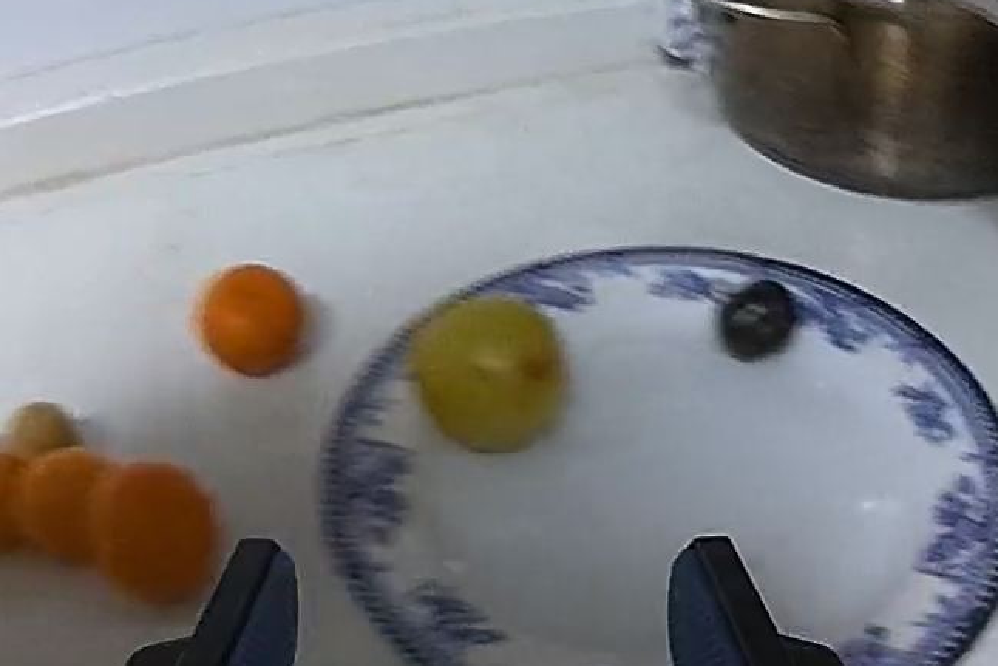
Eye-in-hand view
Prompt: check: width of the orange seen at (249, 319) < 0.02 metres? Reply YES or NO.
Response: NO

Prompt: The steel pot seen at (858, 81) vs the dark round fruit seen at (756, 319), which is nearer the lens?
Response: The dark round fruit

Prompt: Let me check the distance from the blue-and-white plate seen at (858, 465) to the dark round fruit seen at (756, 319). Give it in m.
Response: 0.064 metres

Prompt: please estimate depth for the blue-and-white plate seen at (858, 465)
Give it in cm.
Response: 28.5 centimetres

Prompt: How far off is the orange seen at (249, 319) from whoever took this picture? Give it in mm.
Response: 327 millimetres

